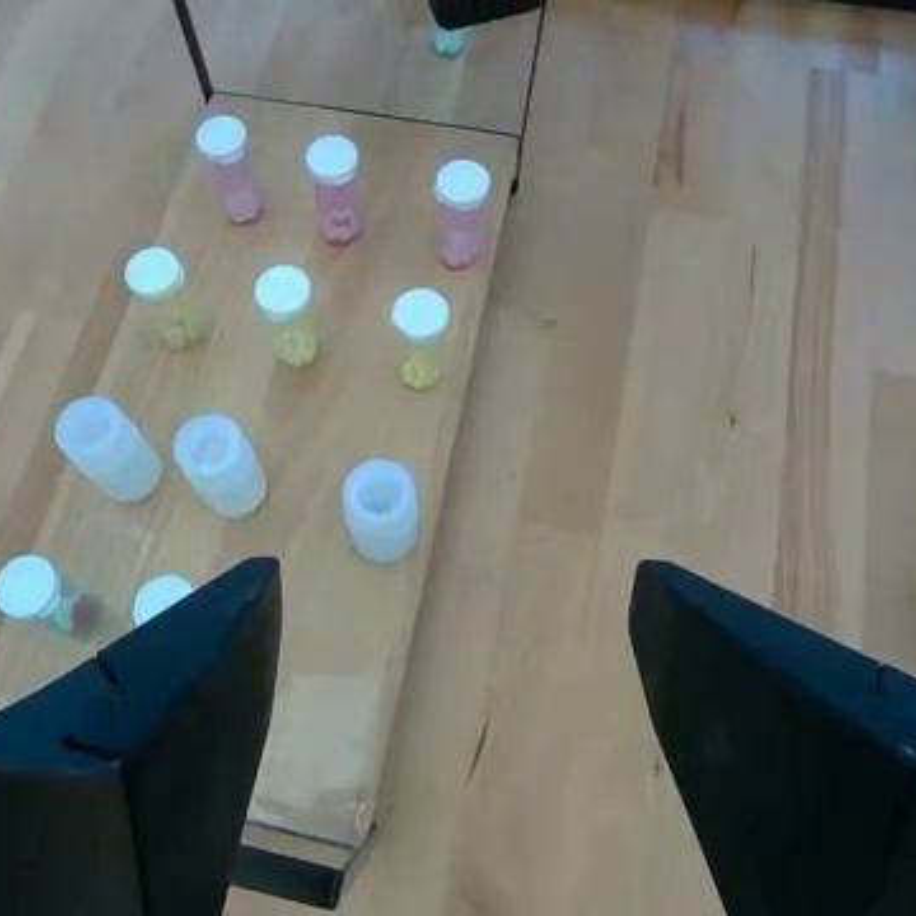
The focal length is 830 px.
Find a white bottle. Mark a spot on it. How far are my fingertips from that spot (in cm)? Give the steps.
Where the fingertips would meet: at (458, 609), depth ≈ 11.0 cm
White bottle: at (100, 436), depth ≈ 37.1 cm
Ahead = object depth - fingertip depth = 37.1 - 11.0 = 26.1 cm
Right of the fingertips ≈ -13.7 cm
Down from the fingertips ≈ -3.2 cm
Distance = sqrt(ahead^2 + right^2 + down^2) = sqrt(26.1^2 + (-13.7)^2 + (-3.2)^2) = 29.7 cm
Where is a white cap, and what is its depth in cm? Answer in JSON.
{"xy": [332, 153], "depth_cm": 42.3}
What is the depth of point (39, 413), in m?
0.492
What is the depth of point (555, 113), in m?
0.563
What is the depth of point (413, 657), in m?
0.432
